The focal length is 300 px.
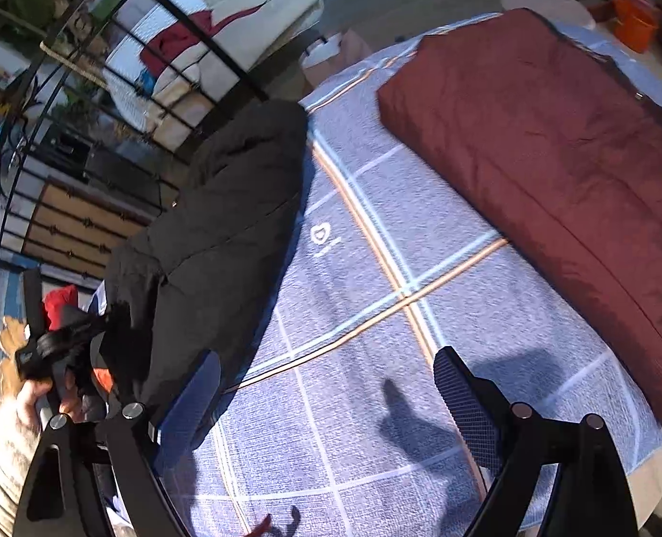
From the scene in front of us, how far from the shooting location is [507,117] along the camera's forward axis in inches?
8.84

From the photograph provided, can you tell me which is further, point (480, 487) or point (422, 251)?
point (422, 251)

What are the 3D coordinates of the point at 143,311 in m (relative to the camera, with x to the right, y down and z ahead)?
(-0.300, 0.068, 0.402)

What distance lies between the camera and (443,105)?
0.258m

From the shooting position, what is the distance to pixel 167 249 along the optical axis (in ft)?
1.350

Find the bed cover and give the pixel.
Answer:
[374, 302]

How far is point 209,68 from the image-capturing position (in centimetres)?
112.8

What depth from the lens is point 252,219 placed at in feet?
1.154

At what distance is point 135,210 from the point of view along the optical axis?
1.024m

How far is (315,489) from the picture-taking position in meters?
0.240

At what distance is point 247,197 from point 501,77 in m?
0.340

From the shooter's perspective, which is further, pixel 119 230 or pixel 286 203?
pixel 119 230

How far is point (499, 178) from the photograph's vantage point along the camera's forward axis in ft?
0.740

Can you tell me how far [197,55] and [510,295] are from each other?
164.7 centimetres

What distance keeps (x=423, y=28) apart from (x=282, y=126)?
1.316m

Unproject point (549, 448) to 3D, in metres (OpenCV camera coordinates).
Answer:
(0.058, 0.047, 0.051)

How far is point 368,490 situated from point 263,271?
26.7cm

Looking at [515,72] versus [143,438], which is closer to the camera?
[143,438]

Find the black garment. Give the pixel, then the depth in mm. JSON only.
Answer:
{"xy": [211, 225], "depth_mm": 372}
